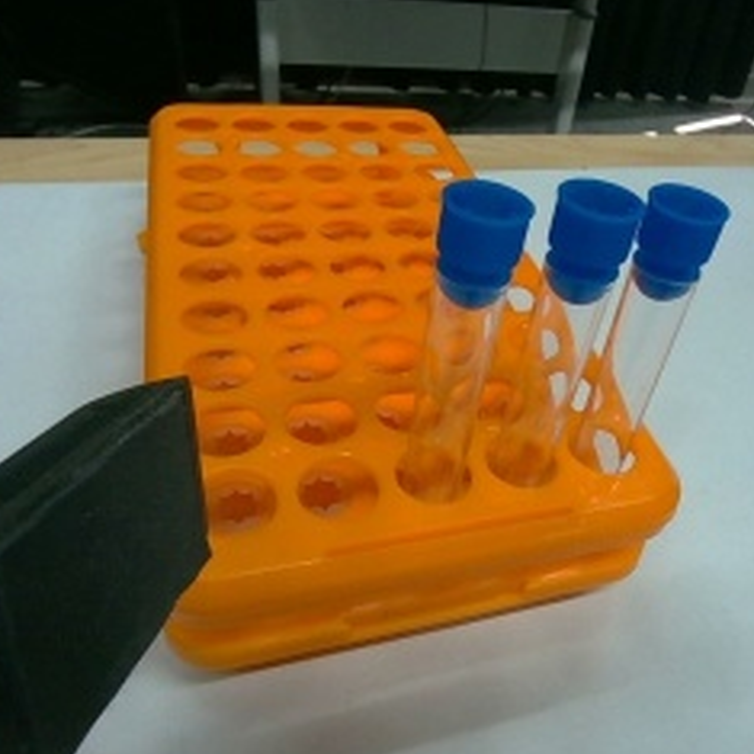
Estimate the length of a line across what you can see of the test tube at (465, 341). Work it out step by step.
Actual size ≈ 1.4 cm
Edge pixels: (423, 335), (493, 346)
Size in pixels = √((493 − 423)² + (346 − 335)²) = 71 px
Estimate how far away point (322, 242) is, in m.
0.235
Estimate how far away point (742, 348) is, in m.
0.310
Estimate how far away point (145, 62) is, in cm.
146.8
